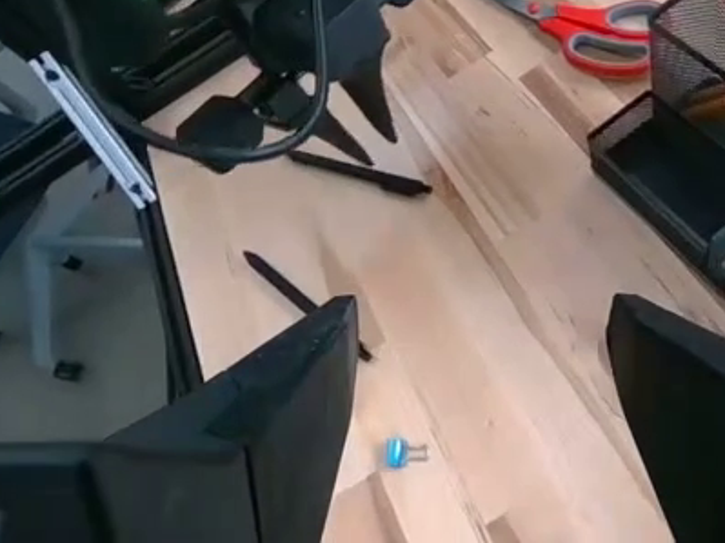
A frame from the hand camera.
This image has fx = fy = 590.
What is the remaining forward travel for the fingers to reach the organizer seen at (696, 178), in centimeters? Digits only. 25.8
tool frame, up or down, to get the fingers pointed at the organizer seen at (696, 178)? down
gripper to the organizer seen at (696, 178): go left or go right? right
